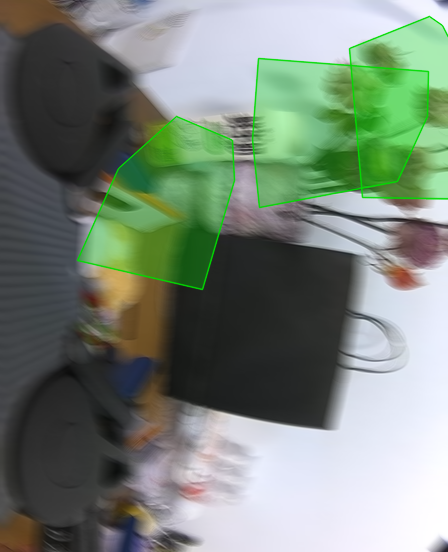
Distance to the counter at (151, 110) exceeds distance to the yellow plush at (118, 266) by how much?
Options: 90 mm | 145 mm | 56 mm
90 mm
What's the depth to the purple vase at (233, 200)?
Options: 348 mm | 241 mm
348 mm
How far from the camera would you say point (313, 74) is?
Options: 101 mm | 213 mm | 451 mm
451 mm
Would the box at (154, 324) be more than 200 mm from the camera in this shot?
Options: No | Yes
Yes
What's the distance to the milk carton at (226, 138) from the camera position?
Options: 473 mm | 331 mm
331 mm
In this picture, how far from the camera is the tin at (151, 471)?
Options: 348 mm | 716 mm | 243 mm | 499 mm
348 mm
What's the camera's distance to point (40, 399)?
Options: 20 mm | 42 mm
42 mm
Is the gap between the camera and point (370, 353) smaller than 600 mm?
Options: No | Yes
Yes
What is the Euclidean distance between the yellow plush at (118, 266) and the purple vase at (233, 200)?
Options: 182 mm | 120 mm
182 mm
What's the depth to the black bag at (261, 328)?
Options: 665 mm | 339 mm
339 mm
